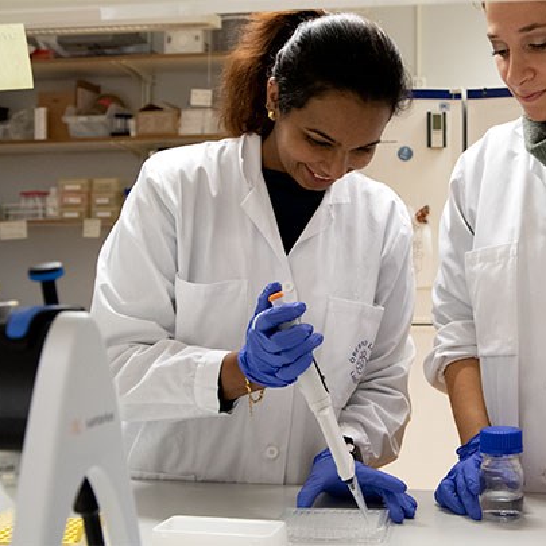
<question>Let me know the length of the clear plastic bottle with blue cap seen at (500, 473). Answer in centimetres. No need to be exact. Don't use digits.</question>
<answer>Nine centimetres.</answer>
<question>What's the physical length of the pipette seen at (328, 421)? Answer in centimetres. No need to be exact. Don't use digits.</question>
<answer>Twenty-three centimetres.</answer>
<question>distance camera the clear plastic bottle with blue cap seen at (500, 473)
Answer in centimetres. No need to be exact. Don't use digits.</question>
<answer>One hundred fifteen centimetres.</answer>
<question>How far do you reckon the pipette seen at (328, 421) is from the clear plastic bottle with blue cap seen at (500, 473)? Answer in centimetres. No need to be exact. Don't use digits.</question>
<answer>Eighteen centimetres.</answer>
